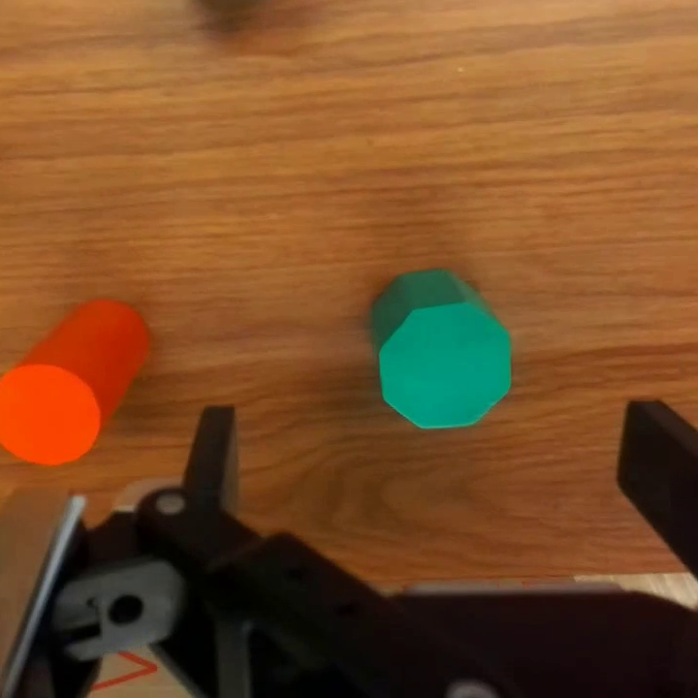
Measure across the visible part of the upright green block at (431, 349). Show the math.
Physical size: about 3.9 cm
Opposite edges: (376, 355), (510, 342)
Size in pixels = sqrt((510 - 376)^2 + (355 - 342)^2) = 135 px
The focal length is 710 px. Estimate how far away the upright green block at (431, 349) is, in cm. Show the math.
Depth = focal length * physical size / size in pixels = 710 * 3.9 / 135 = 20.5 cm
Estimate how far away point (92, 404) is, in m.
0.195
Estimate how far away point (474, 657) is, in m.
0.074
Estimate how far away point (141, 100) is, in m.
0.230
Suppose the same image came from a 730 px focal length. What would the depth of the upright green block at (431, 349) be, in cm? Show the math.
Depth = focal length * physical size / size in pixels = 730 * 3.9 / 135 = 21.1 cm
